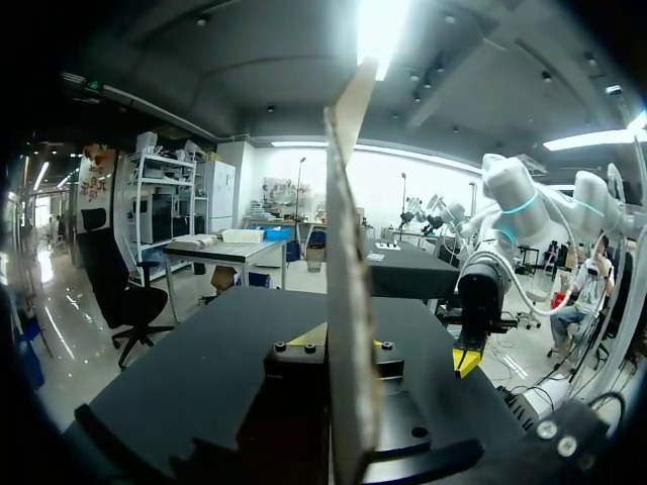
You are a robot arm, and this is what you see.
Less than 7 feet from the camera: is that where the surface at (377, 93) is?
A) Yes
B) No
B) No
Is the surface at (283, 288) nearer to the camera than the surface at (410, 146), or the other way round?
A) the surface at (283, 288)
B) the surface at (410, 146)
A) the surface at (283, 288)
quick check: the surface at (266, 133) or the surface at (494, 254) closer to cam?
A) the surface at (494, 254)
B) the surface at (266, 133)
A) the surface at (494, 254)
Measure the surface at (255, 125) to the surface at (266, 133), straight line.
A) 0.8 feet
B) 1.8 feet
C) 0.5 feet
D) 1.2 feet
D) 1.2 feet
